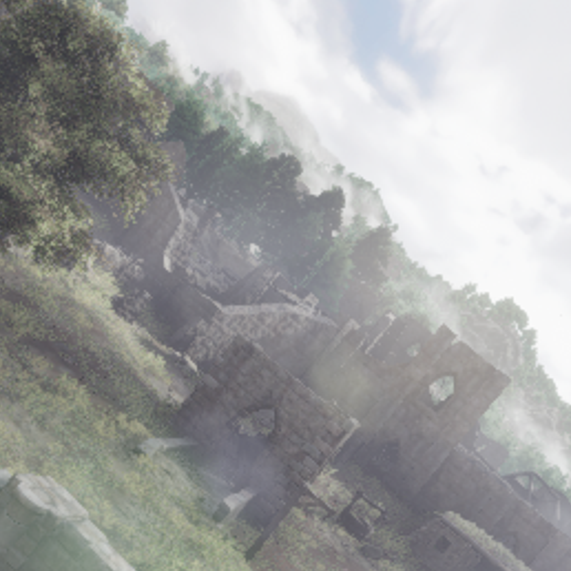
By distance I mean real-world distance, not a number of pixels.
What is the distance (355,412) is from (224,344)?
1077 cm

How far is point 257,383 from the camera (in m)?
28.6

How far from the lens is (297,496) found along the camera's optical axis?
76.5 ft

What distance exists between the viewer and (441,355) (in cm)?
4807

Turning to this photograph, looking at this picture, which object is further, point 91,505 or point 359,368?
point 359,368

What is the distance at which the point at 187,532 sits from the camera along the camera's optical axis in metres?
20.2

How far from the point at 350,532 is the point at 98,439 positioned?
18.3 meters

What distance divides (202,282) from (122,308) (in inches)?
978

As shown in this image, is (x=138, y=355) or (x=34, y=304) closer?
(x=34, y=304)

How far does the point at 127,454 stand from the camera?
73.0 feet

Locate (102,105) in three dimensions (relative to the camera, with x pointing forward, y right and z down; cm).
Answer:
(2079, -496, -467)

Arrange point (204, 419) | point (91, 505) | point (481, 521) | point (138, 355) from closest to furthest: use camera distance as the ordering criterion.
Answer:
point (91, 505), point (204, 419), point (138, 355), point (481, 521)

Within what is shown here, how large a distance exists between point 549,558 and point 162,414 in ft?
96.8

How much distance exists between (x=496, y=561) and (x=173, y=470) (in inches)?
898

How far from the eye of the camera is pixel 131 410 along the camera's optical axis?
83.3 feet

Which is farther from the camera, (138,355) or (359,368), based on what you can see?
(359,368)

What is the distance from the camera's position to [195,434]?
2860cm

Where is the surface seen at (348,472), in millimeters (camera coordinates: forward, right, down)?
(44501, 4124, 12297)

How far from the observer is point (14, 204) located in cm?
1850

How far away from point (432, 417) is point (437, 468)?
347 cm

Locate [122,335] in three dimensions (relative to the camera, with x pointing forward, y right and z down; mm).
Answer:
(35734, -8105, 2737)

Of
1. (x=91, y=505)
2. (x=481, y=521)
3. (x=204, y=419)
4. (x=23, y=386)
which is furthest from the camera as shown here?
(x=481, y=521)

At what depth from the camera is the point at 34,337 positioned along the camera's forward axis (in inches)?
1021
